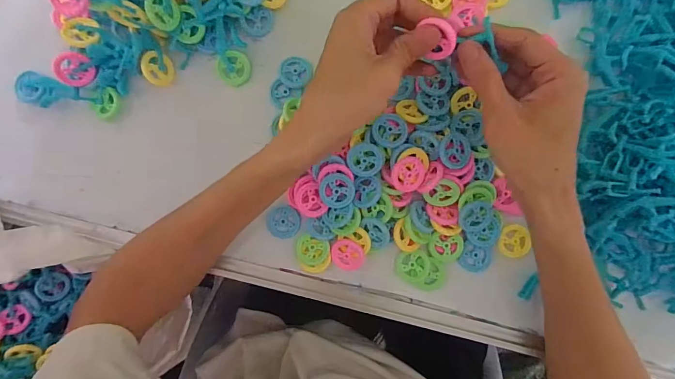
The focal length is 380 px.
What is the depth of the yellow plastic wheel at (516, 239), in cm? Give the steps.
Opposite edges: (514, 223), (514, 258)
Actual span ≈ 3.0 cm
Span in pixels = 258 − 223 = 35 px
Distance = focal length × actual span / span in pixels = 380 × 3.0 / 35 = 32.6 cm
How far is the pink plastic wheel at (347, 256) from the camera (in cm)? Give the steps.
Opposite edges: (330, 254), (365, 254)
Actual span ≈ 3.0 cm
Span in pixels = 365 − 330 = 35 px
Distance = focal length × actual span / span in pixels = 380 × 3.0 / 35 = 32.6 cm
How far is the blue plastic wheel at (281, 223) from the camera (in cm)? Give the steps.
Opposite edges: (265, 221), (301, 221)
Actual span ≈ 3.2 cm
Span in pixels = 301 − 265 = 36 px
Distance = focal length × actual span / span in pixels = 380 × 3.2 / 36 = 33.8 cm
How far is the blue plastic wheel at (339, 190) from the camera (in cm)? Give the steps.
Opposite edges: (318, 190), (355, 190)
Actual span ≈ 3.1 cm
Span in pixels = 355 − 318 = 37 px
Distance = focal length × actual span / span in pixels = 380 × 3.1 / 37 = 31.8 cm
